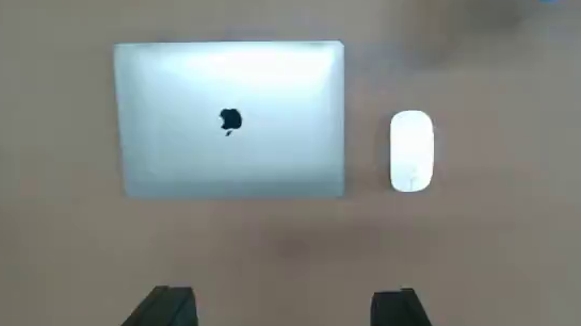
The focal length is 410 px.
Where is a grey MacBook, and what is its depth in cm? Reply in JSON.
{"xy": [223, 119], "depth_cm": 55.7}
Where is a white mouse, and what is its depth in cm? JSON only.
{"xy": [410, 125], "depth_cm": 56.0}
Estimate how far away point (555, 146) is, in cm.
57.9
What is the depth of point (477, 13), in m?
0.550
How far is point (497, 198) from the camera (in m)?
0.589
